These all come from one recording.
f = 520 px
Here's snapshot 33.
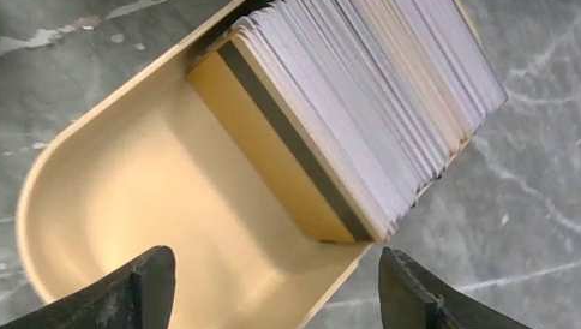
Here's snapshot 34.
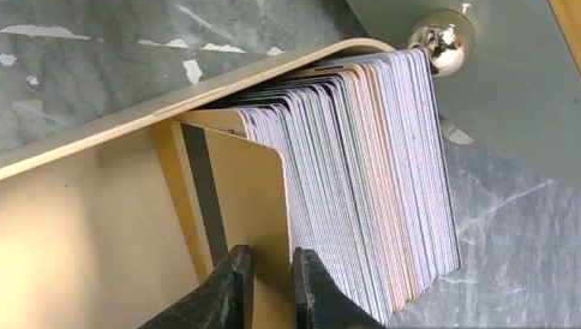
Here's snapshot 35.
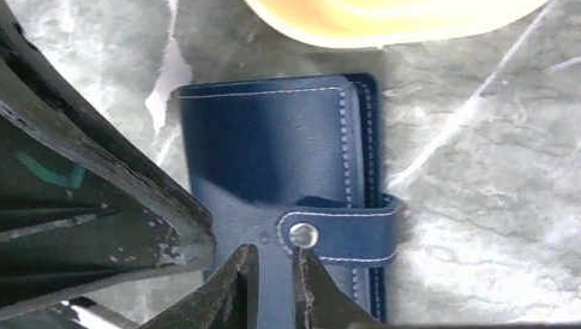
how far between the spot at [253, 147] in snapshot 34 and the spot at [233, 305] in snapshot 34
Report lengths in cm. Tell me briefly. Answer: They're about 4.0 centimeters apart.
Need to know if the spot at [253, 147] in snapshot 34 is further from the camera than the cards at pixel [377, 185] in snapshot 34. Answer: No
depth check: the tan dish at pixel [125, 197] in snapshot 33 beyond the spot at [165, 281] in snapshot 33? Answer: Yes
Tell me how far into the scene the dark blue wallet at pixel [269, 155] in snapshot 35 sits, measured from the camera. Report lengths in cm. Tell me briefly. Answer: Close to 18.9 centimeters.
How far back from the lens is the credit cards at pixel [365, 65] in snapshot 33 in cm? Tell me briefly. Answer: I'd say 18.0 centimeters.
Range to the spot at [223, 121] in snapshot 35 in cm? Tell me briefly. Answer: Somewhere near 19.1 centimeters.
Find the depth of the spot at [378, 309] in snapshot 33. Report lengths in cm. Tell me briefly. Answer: It's about 24.7 centimeters away.
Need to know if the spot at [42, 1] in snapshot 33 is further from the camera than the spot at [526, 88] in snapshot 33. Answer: No
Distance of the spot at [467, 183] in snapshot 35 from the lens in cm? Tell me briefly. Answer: Roughly 18.0 centimeters.
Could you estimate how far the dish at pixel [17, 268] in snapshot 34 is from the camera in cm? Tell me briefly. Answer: Somewhere near 15.5 centimeters.
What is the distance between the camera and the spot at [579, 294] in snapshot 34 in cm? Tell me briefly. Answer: Close to 39.7 centimeters.
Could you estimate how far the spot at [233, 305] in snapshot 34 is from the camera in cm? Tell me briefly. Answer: The depth is 10.6 centimeters.
